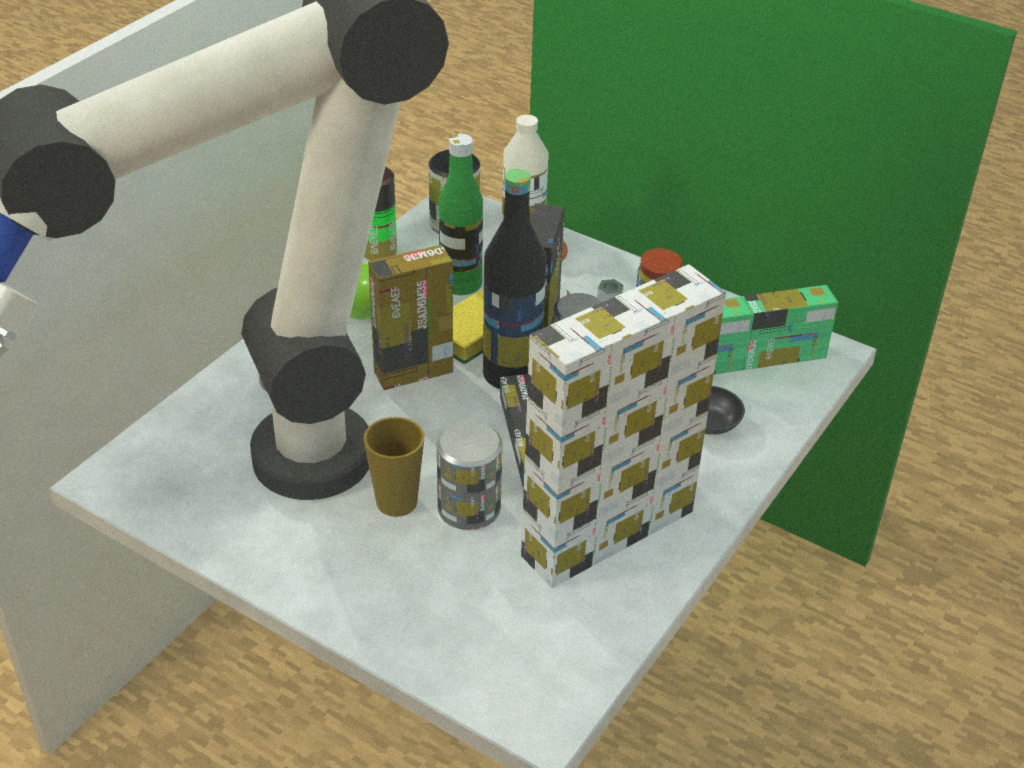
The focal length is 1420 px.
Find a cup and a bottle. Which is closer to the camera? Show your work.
Cup: pixel (393, 470), depth ≈ 159.4 cm
Bottle: pixel (462, 218), depth ≈ 189.2 cm
Depths: 159.4 < 189.2
Answer: cup
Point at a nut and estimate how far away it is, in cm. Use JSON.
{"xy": [609, 289], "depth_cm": 198.8}
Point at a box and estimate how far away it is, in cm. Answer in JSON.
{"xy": [775, 328], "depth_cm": 183.2}
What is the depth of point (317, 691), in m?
2.276
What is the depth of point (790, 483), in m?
2.494
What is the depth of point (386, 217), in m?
1.981
